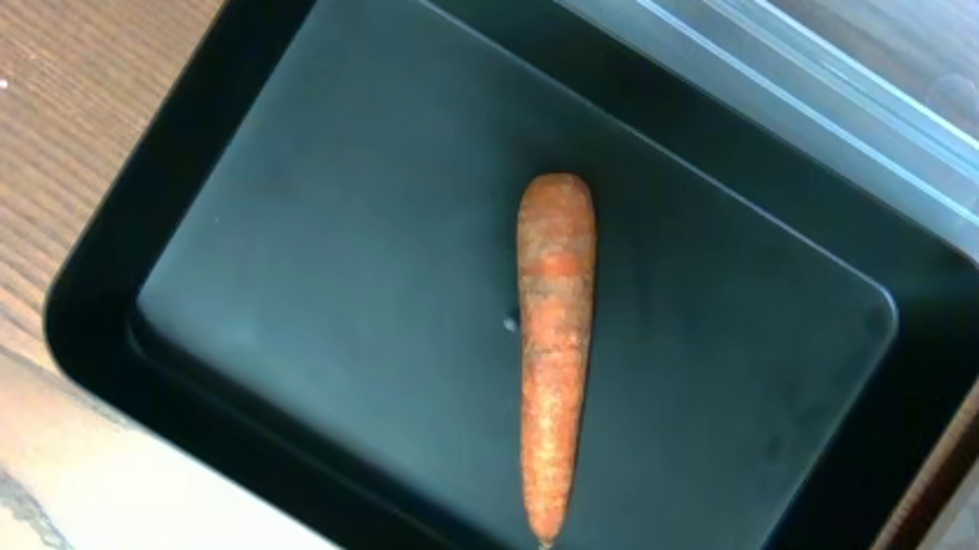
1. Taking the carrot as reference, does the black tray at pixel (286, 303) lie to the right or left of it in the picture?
left
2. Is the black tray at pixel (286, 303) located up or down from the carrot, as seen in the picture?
down
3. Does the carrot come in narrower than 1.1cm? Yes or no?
no
